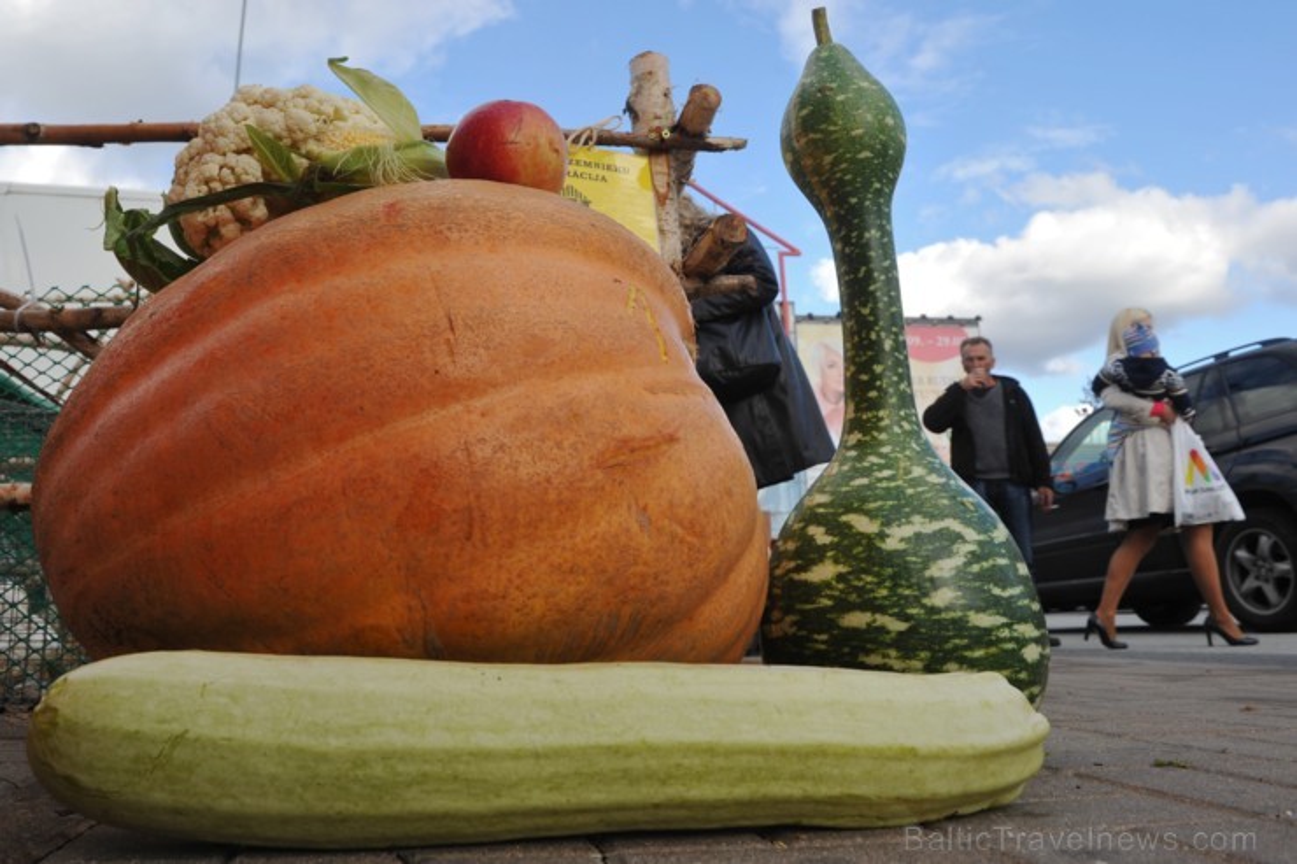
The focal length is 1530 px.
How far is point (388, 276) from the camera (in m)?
0.861
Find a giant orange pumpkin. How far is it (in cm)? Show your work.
Pixel: (405, 449)
Edge pixels: (42, 454), (737, 439)
Size in pixels = √((737 - 42)² + (454 - 439)²) = 695 px
Real size ≈ 38.2 cm
Depth = focal length · real size / size in pixels = 1530 · 38.2 / 695 = 84.1 cm
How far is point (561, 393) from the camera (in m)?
0.849
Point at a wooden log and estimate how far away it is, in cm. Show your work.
Pixel: (659, 125)
Edge pixels: (645, 51), (677, 272)
Size in pixels = √((677 - 645)² + (272 - 51)²) = 223 px
Real size ≈ 22.5 cm
Depth = focal length · real size / size in pixels = 1530 · 22.5 / 223 = 154.4 cm
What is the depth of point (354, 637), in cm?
82.3
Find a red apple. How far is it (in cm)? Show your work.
Pixel: (509, 146)
Edge pixels: (449, 139), (566, 153)
Size in pixels = √((566 - 449)² + (153 - 139)²) = 118 px
Real size ≈ 7.5 cm
Depth = focal length · real size / size in pixels = 1530 · 7.5 / 118 = 97.2 cm
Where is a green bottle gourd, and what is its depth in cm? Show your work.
Pixel: (884, 472)
Edge pixels: (821, 9), (921, 672)
Size in pixels = √((921 - 821)² + (672 - 9)²) = 670 px
Real size ≈ 45.0 cm
Depth = focal length · real size / size in pixels = 1530 · 45.0 / 670 = 102.8 cm
